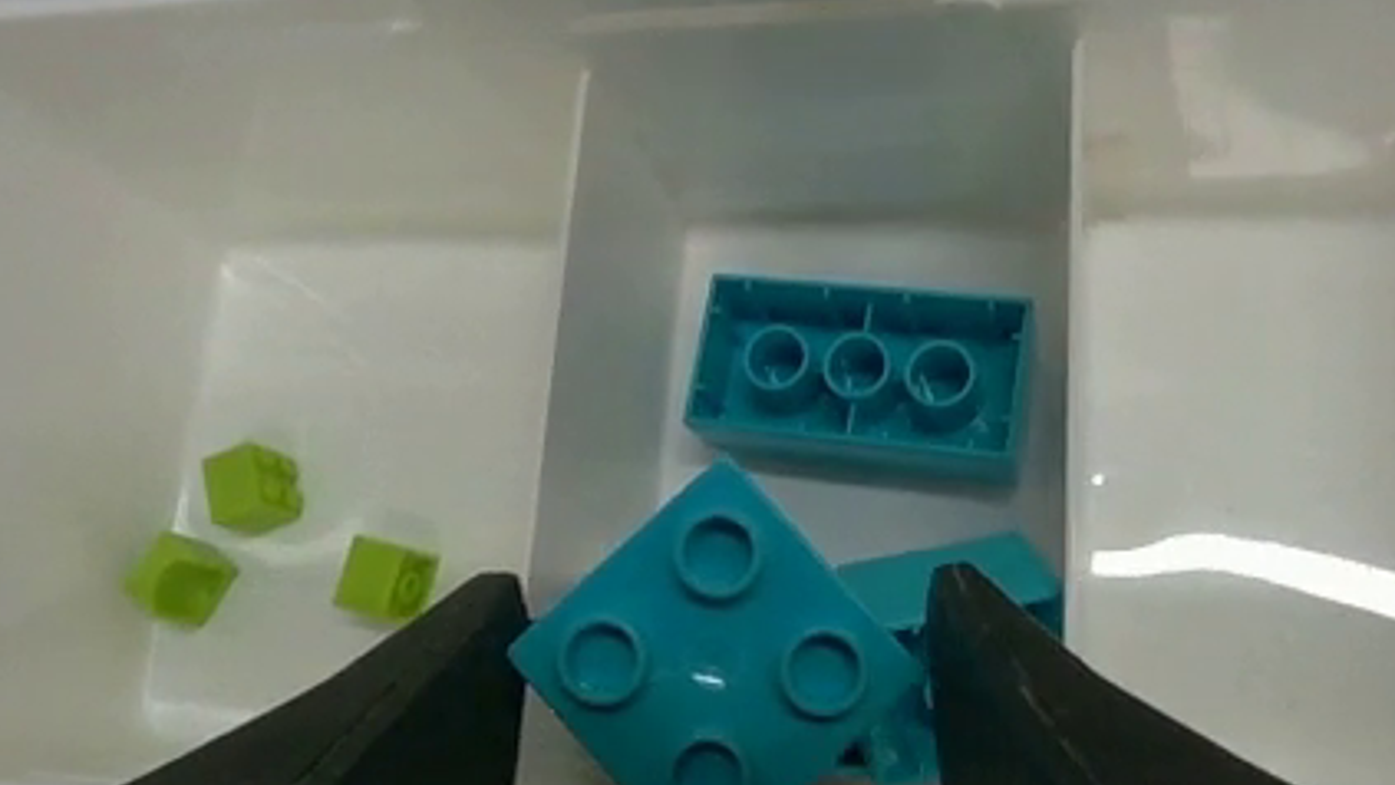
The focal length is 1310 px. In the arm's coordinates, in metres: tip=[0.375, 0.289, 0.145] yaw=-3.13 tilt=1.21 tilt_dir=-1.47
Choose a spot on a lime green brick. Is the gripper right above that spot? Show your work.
Lime green brick: pixel (387, 582)
Spot straight below the gripper: (726, 596)
Error right in the image ~ -0.102 m
Error up in the image ~ 0.028 m
Image right, in the arm's axes = (cos(yaw), sin(yaw)) = (cos(-3.13), sin(-3.13)) = (-1.000, -0.012)
Image up, in the arm's axes = (-sin(yaw), cos(yaw)) = (0.012, -1.000)
Move = error right * image right + error up * image up = -0.102 * (-1.000, -0.012) + 0.028 * (0.012, -1.000) = (0.102, -0.027) m
New position = tip + move = (0.375, 0.289) + (0.102, -0.027) = (0.477, 0.262) m
Length of the move = sqrt(0.102**2 + (-0.027)**2) = 0.106 m
Lined up (within 0.02 m)? 0.106 >= 0.02, so no
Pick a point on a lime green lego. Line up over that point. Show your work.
Lime green lego: pixel (255, 493)
Spot straight below the gripper: (726, 596)
Error right in the image ~ -0.136 m
Error up in the image ~ 0.050 m
Image right, in the arm's axes = (cos(yaw), sin(yaw)) = (cos(-3.13), sin(-3.13)) = (-1.000, -0.012)
Image up, in the arm's axes = (-sin(yaw), cos(yaw)) = (0.012, -1.000)
Move = error right * image right + error up * image up = -0.136 * (-1.000, -0.012) + 0.050 * (0.012, -1.000) = (0.137, -0.048) m
New position = tip + move = (0.375, 0.289) + (0.137, -0.048) = (0.512, 0.241) m
Length of the move = sqrt(0.137**2 + (-0.048)**2) = 0.145 m
Lined up already (within 0.02 m)? 0.145 >= 0.02, so no
